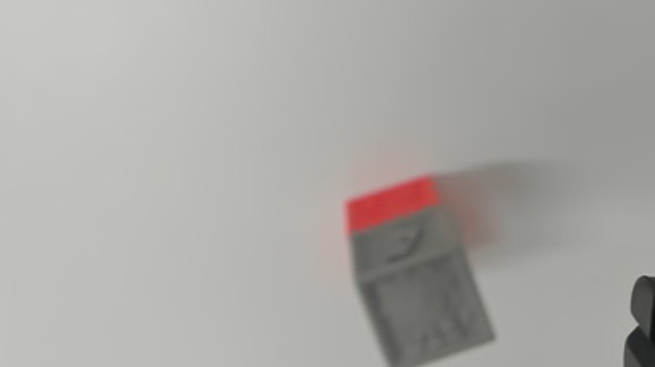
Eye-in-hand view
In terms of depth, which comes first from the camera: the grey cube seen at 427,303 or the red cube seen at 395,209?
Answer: grey cube
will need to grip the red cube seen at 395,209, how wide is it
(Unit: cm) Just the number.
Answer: 5.2
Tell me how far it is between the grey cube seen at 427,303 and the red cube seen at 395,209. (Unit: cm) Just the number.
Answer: 7.6
